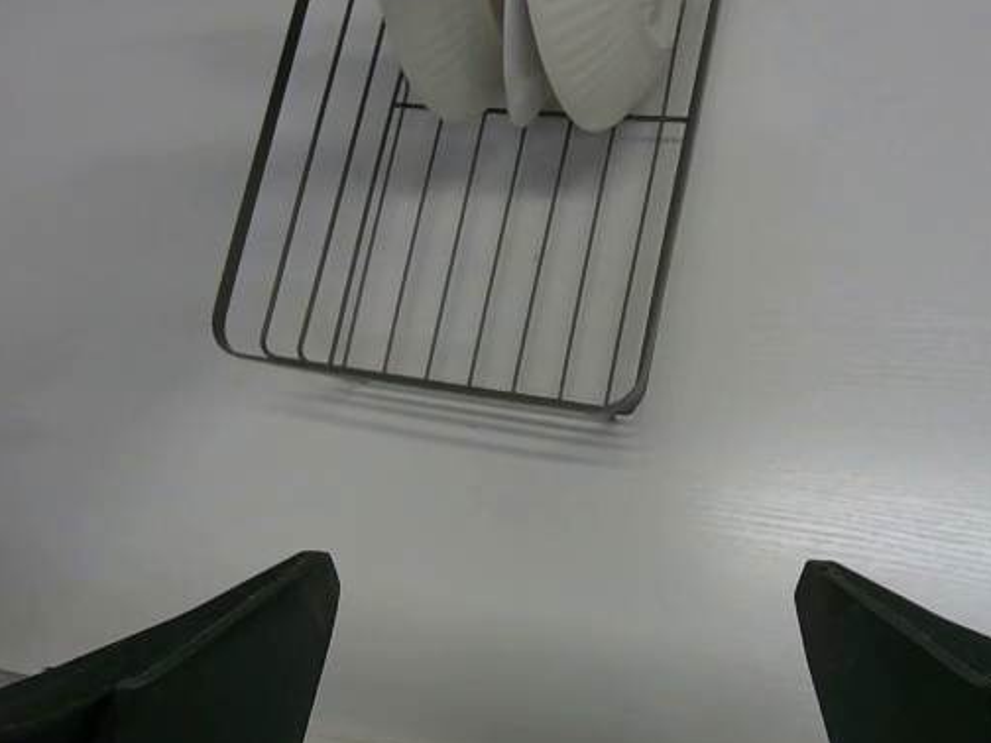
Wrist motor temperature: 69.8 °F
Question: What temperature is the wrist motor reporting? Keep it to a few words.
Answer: 69.8 °F

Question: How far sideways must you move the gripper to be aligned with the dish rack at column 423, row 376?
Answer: 95 millimeters left, roughly.

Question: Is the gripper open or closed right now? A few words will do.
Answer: Open, jaws wide apart

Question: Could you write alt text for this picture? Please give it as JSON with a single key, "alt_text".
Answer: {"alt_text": "A dark wire rack holding pale, ridged items on a light tabletop, seen between two dark gripper fingers."}

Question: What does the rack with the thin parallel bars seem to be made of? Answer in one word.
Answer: Metal

